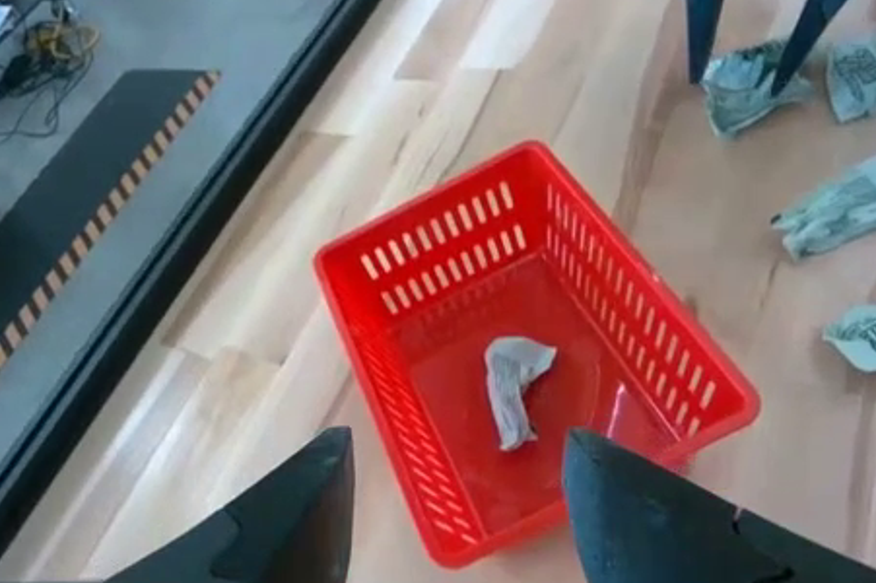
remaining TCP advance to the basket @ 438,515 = 8.6 cm.
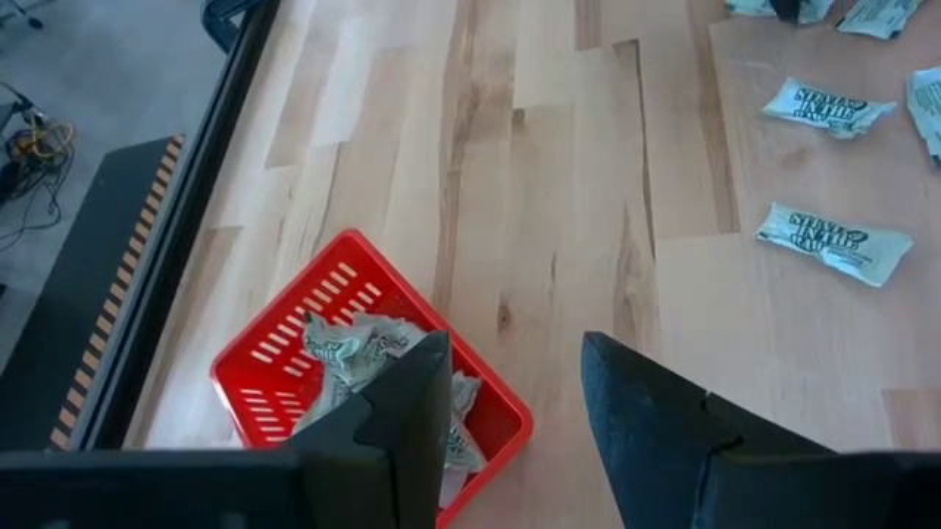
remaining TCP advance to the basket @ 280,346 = 14.7 cm.
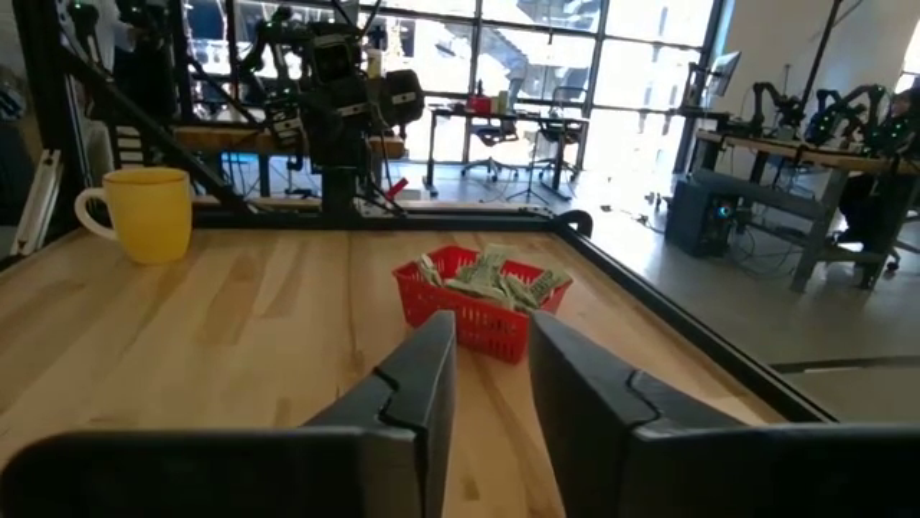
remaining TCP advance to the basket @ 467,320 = 28.3 cm.
